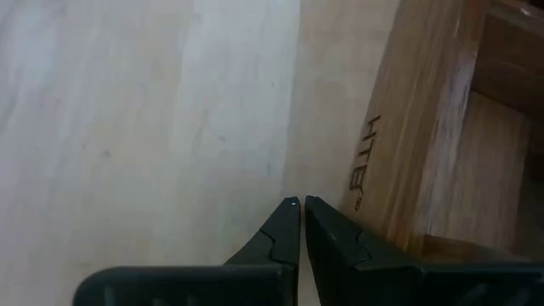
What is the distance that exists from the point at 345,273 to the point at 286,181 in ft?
0.126

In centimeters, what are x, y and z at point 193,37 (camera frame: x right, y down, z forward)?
(-2.9, -4.2, 9.7)

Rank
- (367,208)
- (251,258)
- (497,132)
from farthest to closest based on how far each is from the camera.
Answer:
1. (497,132)
2. (367,208)
3. (251,258)

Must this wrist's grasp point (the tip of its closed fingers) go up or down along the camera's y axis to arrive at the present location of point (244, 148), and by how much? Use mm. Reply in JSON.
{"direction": "up", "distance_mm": 22}

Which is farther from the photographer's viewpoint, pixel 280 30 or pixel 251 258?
pixel 280 30

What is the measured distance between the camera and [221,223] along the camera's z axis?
90 mm

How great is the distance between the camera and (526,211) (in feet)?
0.369

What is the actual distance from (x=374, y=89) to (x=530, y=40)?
0.170 feet

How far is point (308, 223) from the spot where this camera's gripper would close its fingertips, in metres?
0.015

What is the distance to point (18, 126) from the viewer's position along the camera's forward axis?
0.276 ft

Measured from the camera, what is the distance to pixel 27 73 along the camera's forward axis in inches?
3.39

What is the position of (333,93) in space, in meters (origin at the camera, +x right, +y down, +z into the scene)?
(0.022, -0.023, 0.102)

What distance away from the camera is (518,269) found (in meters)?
0.036

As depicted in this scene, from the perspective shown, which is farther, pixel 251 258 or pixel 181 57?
pixel 181 57

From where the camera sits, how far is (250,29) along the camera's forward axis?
0.101 metres

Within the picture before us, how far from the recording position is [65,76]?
0.088m

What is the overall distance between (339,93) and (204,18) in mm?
56

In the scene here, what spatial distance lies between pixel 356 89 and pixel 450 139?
0.135ft

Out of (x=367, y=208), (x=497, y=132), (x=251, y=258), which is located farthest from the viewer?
(x=497, y=132)

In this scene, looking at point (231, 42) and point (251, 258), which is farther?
point (231, 42)

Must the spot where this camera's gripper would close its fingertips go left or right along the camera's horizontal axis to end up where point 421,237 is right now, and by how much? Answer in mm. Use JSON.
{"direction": "right", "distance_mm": 26}

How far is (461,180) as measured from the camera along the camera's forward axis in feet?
0.353

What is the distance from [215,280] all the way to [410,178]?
0.058m

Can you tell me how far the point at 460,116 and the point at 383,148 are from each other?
2.2cm

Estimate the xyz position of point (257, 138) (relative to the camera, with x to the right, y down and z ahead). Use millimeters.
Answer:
(-6, -6, 95)

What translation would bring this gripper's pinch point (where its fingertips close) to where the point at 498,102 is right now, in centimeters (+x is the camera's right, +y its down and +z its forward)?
(8.4, -4.1, 0.4)

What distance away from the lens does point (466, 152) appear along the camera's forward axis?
0.109 metres
